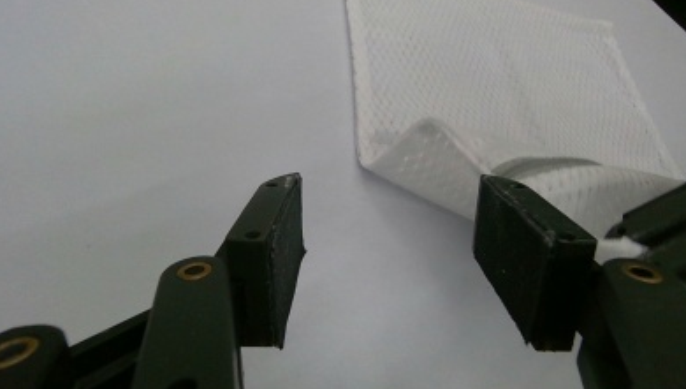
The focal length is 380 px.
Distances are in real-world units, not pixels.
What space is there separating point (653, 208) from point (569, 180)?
0.029m

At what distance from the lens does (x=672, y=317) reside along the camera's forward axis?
5.9 centimetres

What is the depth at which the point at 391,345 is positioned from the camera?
0.169 m

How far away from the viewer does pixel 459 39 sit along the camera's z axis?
1.003 ft

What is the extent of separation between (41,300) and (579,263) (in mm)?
171

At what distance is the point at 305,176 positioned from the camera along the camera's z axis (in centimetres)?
19.9

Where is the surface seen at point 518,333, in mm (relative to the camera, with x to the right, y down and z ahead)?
(90, 71, 191)

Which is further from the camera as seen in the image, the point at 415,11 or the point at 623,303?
the point at 415,11

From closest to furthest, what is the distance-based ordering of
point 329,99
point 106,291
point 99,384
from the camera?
point 99,384 → point 106,291 → point 329,99

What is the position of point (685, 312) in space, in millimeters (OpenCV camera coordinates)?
(55, 19, 60)

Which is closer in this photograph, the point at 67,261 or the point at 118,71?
the point at 67,261

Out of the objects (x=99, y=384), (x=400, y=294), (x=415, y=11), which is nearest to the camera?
(x=99, y=384)

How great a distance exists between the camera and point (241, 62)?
0.734ft

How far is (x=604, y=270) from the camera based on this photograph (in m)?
0.070

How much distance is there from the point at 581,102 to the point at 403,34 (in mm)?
167

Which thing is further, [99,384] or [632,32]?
[632,32]

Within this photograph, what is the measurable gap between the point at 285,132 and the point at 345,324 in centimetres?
10.5

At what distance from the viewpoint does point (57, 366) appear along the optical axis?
0.056 meters

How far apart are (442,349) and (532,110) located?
0.671 feet

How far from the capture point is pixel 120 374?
6.4 centimetres

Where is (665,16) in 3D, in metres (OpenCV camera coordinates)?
(0.404, -0.223, 0.468)

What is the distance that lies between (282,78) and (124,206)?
0.370 feet

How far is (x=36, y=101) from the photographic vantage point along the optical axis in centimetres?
17.6
